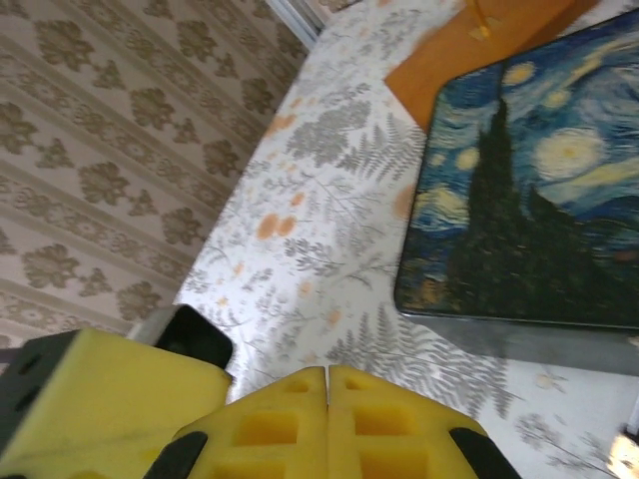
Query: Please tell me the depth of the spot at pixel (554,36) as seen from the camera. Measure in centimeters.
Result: About 34.2 centimeters.
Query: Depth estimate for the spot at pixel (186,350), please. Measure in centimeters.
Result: About 18.4 centimeters.
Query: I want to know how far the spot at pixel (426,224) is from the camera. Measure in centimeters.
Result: About 23.1 centimeters.
